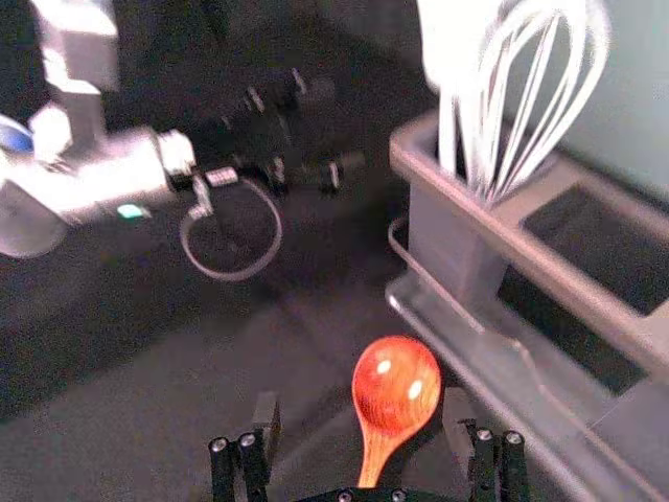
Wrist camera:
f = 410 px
How much distance lies between pixel x=156, y=366 and pixel x=249, y=322, point to point? (Unit: mm)
Answer: Approx. 83mm.
Is it the case that pixel x=249, y=322 lies farther from the camera than pixel x=352, y=28? (Y/N)
Answer: N.
If I drew a straight line from pixel x=419, y=335 to pixel x=93, y=357, how long would it be? (Unit: mm)
Answer: Approx. 278mm.
